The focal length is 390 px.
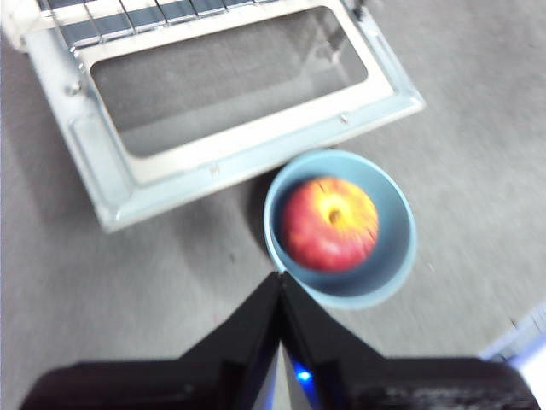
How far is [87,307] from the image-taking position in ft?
0.925

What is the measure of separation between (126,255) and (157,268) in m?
0.025

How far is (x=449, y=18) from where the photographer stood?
45.7cm

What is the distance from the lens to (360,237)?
275 millimetres

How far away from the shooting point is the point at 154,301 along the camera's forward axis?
29.4cm

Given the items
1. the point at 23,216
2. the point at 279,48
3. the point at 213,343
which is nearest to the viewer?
the point at 213,343

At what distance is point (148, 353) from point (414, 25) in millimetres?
428

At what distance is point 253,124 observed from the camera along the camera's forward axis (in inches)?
12.27

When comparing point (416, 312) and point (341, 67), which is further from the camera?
point (341, 67)

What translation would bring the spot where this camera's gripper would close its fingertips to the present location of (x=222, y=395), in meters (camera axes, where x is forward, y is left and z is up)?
(-0.067, 0.009, 0.002)

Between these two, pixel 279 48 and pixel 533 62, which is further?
pixel 533 62

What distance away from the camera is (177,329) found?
11.51 inches

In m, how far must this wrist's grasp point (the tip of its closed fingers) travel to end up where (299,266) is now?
0.174

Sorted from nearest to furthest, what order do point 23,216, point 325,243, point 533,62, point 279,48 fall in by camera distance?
point 325,243 → point 23,216 → point 279,48 → point 533,62

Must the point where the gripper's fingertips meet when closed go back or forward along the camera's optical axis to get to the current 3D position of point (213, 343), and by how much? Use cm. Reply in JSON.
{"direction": "back", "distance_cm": 3.8}

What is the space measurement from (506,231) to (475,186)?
53mm

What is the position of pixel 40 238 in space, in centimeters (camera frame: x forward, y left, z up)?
(28.8, 17.7, -2.4)

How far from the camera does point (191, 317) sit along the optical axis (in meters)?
0.297

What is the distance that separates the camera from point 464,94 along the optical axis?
43.1cm

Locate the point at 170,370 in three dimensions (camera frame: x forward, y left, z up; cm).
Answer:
(5.6, 1.6, -2.4)

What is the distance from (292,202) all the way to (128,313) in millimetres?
146

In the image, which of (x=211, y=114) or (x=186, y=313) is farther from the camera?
(x=211, y=114)

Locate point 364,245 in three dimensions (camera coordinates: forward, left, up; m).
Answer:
(0.276, -0.061, -0.028)

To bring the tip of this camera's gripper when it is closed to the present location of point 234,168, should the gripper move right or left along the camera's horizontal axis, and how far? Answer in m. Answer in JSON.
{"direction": "left", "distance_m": 0.036}

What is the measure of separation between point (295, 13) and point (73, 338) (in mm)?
360

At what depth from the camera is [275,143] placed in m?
0.310

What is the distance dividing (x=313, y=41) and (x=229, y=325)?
0.369m
